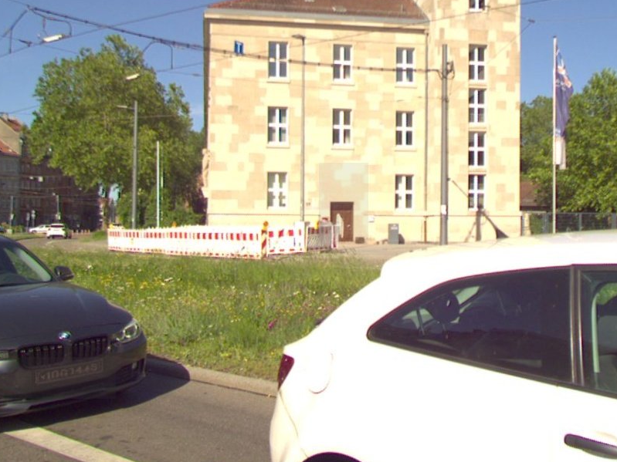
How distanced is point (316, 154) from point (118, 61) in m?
34.1

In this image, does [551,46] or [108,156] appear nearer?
[551,46]

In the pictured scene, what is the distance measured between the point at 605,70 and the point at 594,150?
7.98m

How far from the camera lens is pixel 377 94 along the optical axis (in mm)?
42897

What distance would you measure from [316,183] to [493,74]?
11.4 m

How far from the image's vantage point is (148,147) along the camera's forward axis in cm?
6517

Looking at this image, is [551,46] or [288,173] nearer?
[551,46]

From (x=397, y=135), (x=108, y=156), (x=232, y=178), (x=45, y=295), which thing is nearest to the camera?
(x=45, y=295)

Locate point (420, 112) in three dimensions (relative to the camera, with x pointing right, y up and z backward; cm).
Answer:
(633, 649, -4322)

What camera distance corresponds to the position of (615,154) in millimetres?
62577

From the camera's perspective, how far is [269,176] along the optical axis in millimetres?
42377

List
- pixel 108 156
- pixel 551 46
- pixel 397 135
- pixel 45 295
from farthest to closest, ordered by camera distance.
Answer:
1. pixel 108 156
2. pixel 397 135
3. pixel 551 46
4. pixel 45 295

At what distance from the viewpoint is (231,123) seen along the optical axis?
1645 inches

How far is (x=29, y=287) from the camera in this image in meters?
6.32

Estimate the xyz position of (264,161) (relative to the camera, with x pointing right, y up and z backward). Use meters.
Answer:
(-2.38, 3.67, -42.03)

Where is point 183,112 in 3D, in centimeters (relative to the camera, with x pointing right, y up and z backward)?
(-1114, 1037, -6924)

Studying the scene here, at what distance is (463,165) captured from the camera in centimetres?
4203

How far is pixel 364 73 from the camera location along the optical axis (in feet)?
141

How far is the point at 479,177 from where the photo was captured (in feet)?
139

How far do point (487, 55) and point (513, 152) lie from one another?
17.8 ft

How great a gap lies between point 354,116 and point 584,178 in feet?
111

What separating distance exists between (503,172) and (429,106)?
17.8ft
